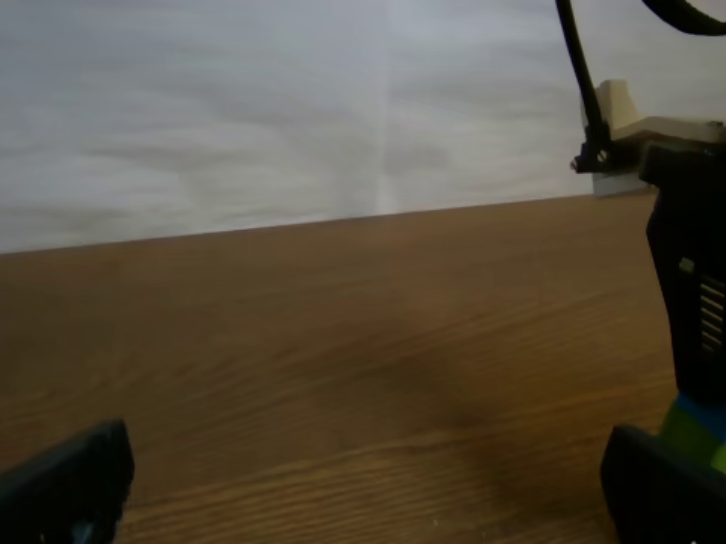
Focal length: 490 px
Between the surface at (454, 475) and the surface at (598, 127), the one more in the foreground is the surface at (598, 127).
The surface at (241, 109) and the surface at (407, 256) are 25.9 cm apart.
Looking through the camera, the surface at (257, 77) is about 55.9 cm away.
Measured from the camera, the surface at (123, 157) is 55.5 cm away.
